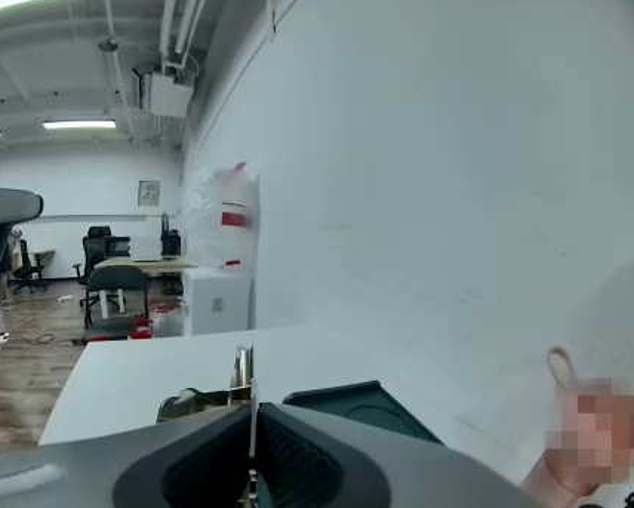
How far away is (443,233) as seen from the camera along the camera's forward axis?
0.41m

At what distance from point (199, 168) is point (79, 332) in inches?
97.81

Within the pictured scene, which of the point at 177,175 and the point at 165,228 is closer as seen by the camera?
the point at 165,228

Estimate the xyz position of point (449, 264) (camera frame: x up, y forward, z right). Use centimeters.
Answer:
(-1.2, 39.6, 23.8)

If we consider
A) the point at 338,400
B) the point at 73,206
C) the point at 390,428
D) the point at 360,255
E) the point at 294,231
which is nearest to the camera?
the point at 390,428

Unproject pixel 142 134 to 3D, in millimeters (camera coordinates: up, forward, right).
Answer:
(2772, 3671, -3481)

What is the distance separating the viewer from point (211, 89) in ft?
7.38

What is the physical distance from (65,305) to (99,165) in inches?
133.95

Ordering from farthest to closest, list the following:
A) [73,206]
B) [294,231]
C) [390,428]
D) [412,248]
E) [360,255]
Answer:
[73,206] > [294,231] > [360,255] > [412,248] > [390,428]

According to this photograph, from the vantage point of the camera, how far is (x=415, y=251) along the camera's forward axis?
1.478 ft

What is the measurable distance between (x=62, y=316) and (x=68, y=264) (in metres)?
2.82

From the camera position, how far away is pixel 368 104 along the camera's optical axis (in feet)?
1.80

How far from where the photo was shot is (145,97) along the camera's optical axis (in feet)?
7.37

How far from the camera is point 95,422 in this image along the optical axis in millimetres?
151

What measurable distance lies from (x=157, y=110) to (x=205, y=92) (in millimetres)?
776

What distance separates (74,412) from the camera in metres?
0.15

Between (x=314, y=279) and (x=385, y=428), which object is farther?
(x=314, y=279)

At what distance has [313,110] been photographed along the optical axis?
2.380 feet

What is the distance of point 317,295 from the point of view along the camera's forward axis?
677mm

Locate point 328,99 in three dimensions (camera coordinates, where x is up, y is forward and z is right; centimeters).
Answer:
(48.2, 66.7, 5.4)

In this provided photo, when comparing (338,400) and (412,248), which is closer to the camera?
(338,400)

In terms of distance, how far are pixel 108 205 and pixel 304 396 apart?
232.29 inches

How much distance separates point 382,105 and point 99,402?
2.698ft
